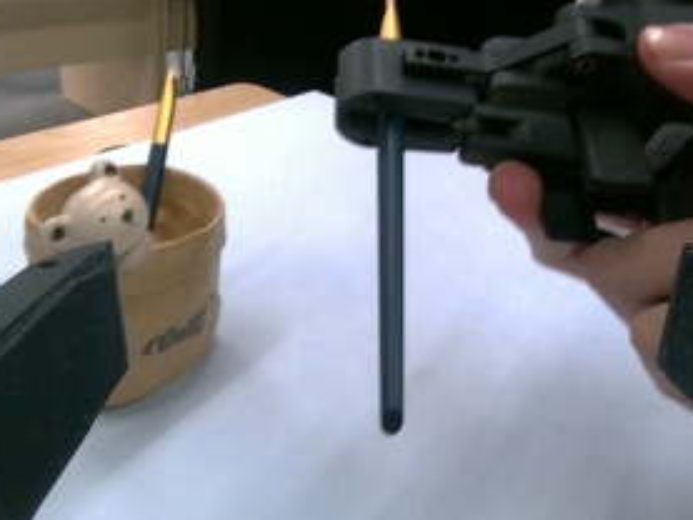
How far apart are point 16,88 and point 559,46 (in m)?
2.523

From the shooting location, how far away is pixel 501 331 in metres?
0.322

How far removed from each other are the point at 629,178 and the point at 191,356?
186 mm

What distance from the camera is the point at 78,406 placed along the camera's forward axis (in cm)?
7.7

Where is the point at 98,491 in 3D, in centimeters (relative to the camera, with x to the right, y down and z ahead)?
(-9.2, 8.6, 19.9)

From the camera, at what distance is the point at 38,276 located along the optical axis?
3.06 inches

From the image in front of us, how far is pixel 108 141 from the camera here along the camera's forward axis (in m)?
0.474

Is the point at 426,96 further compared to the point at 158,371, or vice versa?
the point at 158,371

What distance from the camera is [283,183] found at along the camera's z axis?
1.391 feet

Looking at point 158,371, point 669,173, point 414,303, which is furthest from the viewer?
point 414,303

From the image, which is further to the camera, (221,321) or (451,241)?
(451,241)

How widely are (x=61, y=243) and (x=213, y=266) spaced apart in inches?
2.74

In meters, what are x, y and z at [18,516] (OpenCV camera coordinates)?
(-0.039, 0.031, 0.064)

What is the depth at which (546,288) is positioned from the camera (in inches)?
14.45

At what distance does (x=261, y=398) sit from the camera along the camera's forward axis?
0.815 ft

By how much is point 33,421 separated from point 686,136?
0.576ft

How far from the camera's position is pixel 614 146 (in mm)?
148
